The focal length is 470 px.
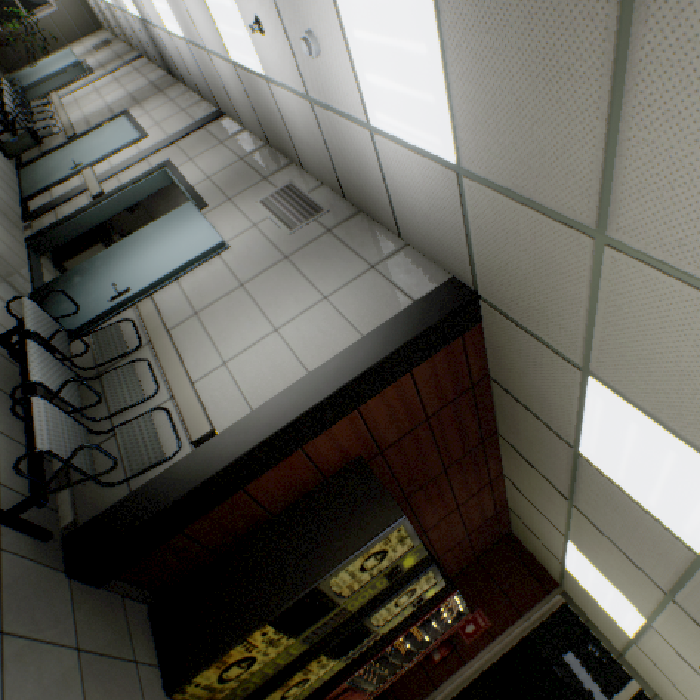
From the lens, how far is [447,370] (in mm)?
3840

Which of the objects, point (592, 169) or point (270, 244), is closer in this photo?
point (592, 169)

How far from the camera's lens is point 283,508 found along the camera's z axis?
12.4ft

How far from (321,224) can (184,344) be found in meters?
1.74

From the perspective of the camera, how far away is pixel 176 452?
3255 millimetres

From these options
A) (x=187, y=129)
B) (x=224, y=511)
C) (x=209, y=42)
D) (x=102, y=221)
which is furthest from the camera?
(x=187, y=129)

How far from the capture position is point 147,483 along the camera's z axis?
10.7ft

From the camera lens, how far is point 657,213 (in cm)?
175

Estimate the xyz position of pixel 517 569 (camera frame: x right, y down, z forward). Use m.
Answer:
(2.45, 3.21, 6.65)

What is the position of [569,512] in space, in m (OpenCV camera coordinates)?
(2.14, 1.59, 4.43)

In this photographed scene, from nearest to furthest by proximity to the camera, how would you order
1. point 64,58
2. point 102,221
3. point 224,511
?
1. point 224,511
2. point 102,221
3. point 64,58

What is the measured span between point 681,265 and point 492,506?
496 centimetres

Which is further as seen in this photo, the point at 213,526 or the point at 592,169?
the point at 213,526

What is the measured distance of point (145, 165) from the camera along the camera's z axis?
7176 millimetres

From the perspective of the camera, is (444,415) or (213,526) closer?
(213,526)

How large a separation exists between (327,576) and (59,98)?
12.5 meters

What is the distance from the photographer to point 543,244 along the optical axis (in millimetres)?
2460

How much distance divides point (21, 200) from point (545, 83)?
8297 mm

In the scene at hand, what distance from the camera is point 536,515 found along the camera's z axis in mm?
5387

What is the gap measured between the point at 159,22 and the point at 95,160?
92.6 inches

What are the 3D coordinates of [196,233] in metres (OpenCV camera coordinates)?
(-1.56, -1.18, 4.99)

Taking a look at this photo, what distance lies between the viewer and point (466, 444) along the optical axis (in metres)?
4.73

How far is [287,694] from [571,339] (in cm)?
368
